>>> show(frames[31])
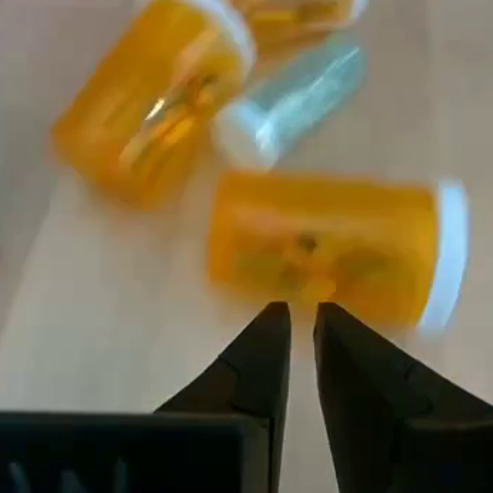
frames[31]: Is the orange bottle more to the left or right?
right
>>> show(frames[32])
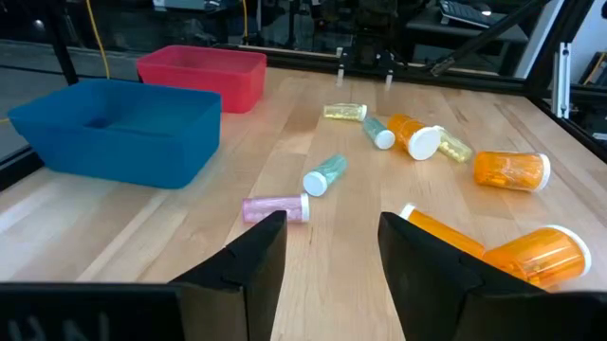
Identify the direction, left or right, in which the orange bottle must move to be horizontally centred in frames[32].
left
